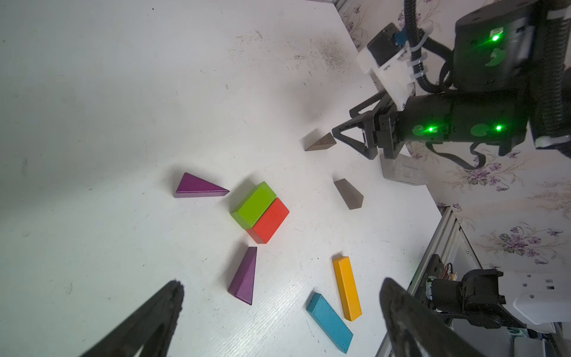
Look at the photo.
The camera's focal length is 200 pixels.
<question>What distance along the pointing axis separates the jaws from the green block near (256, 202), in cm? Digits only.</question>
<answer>17.2</answer>
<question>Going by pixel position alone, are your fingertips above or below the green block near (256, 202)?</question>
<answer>below</answer>
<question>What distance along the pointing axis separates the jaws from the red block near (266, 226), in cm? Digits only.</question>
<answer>15.7</answer>
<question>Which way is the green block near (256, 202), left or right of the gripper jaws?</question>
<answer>left</answer>
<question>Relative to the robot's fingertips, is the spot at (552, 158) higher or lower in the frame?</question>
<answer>higher</answer>
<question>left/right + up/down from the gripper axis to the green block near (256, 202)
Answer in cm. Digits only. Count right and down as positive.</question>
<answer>-3.6, 7.0</answer>
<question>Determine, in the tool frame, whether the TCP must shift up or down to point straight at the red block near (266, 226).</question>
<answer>down</answer>
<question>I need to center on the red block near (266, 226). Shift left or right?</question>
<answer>left</answer>
